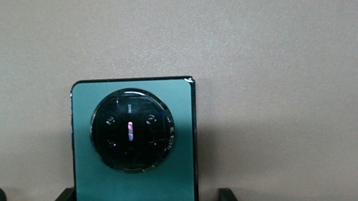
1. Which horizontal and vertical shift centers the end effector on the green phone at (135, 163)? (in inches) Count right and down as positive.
[-0.2, -1.3]
